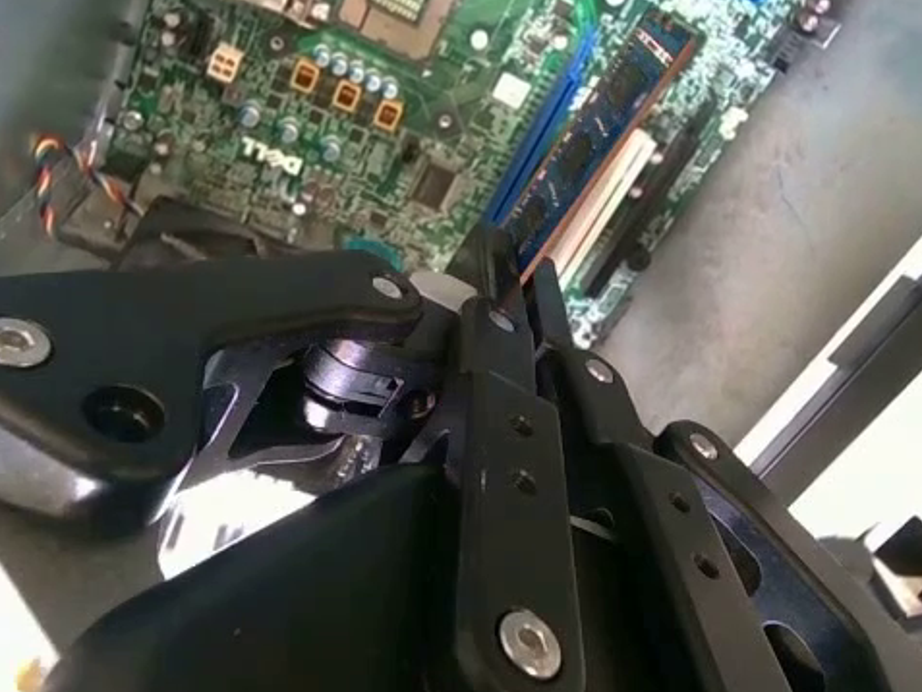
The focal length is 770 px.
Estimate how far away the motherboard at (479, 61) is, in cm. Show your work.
Actual size ≈ 25.6 cm
Edge pixels: (143, 15), (754, 100)
Apparent size = √((754 - 143)² + (100 - 15)²) = 617 px
Depth = focal length × actual size / apparent size = 770 × 25.6 / 617 = 31.9 cm
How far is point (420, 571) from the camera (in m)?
0.075
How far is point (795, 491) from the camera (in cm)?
24.1
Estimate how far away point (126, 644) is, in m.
0.055
